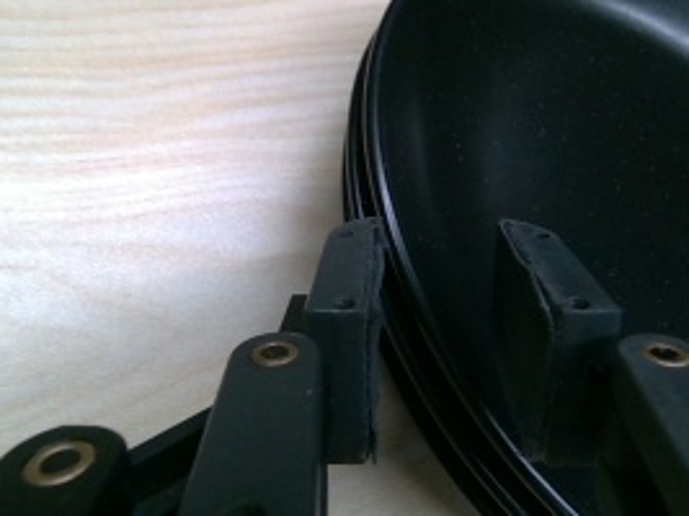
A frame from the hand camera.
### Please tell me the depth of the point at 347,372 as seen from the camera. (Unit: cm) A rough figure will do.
8 cm.

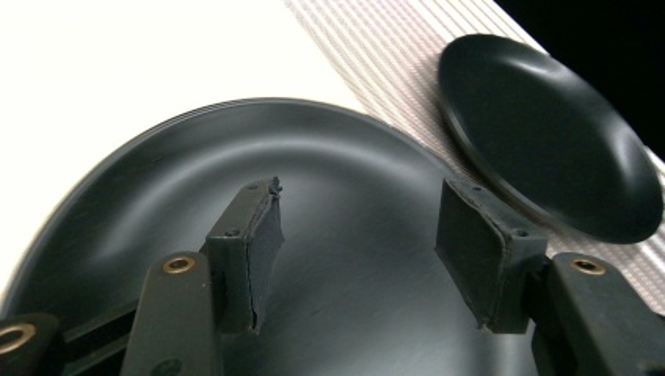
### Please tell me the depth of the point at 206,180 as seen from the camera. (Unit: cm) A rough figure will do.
16 cm.

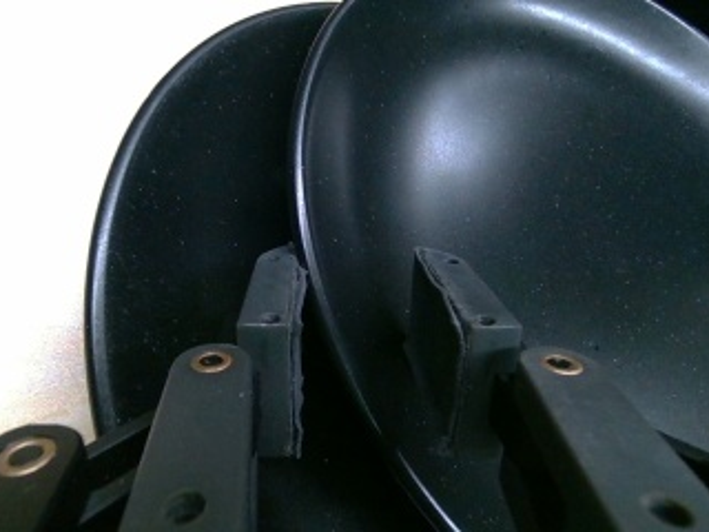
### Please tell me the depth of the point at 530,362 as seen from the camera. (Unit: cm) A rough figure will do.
7 cm.

